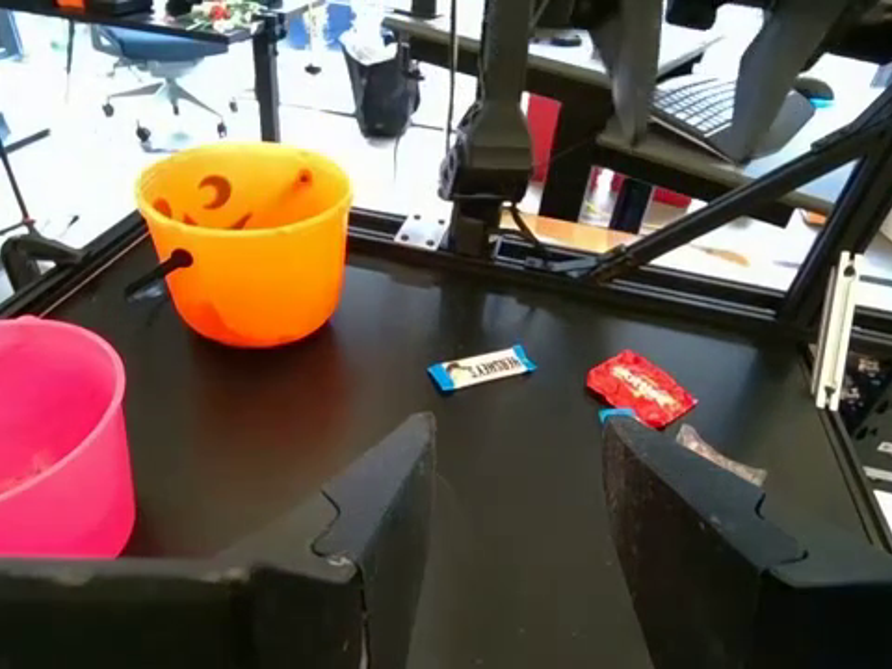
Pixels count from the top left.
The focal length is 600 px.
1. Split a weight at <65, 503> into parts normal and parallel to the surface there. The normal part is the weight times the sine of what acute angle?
10°
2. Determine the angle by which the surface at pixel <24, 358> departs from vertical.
12°
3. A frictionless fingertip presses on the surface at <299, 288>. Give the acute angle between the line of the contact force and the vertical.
83°
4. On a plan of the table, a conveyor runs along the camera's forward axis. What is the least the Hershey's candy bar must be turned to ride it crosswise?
26°
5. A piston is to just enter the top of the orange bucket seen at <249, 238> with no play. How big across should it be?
170mm
